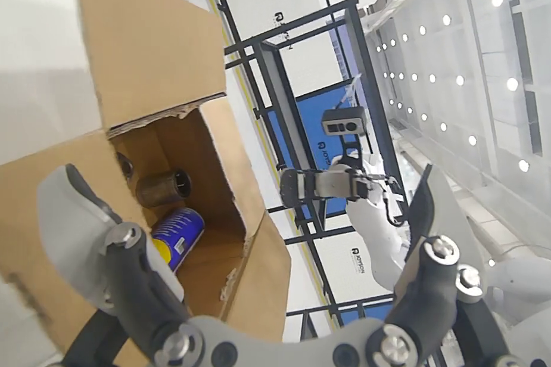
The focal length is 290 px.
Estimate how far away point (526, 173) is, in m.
4.722
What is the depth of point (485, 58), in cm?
466.6
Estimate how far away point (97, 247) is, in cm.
7.8
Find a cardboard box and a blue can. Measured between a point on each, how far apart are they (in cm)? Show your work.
Cardboard box: pixel (243, 252), depth ≈ 40.3 cm
Blue can: pixel (174, 236), depth ≈ 39.7 cm
Offset across the image ≈ 9.9 cm
Depth offset = 40.3 − 39.7 = 0.6 cm
Straight-line distance = √(offset across the image² + depth offset²) = √(9.9² + 0.6²) = 9.9 cm
